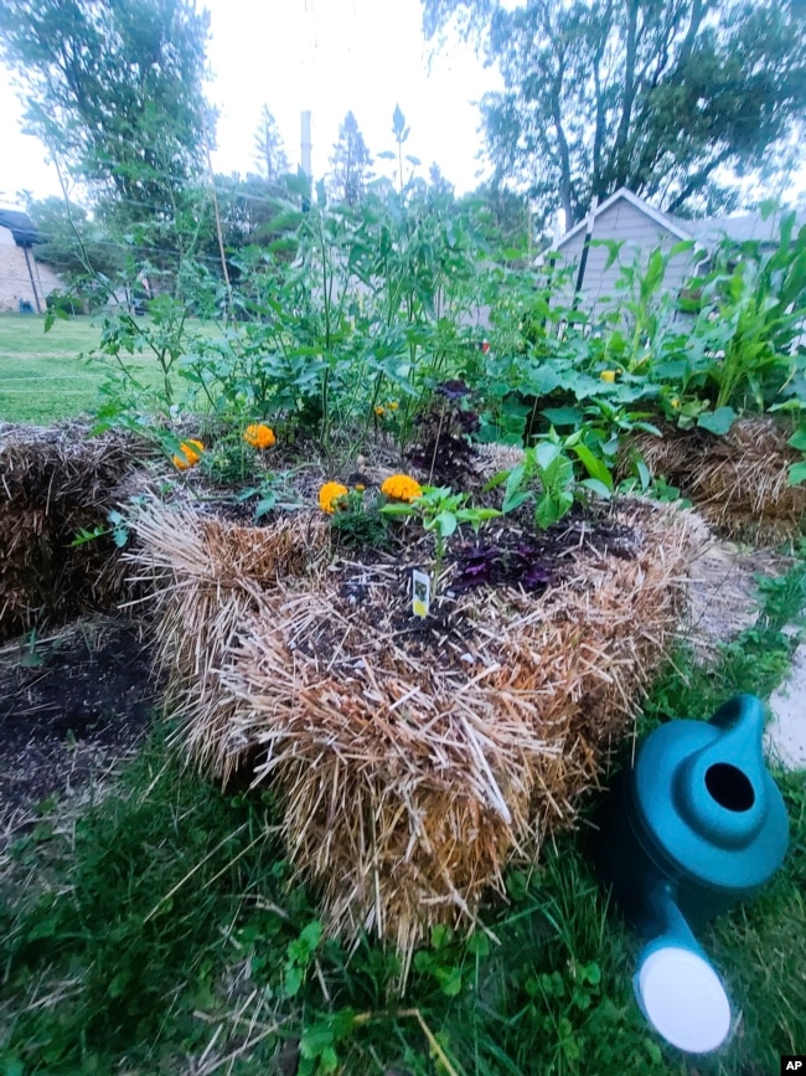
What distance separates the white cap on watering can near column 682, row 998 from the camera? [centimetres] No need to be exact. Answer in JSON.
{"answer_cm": 59}
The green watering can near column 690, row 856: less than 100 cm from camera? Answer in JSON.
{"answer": true}
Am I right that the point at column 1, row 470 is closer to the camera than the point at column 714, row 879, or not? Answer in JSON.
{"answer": false}
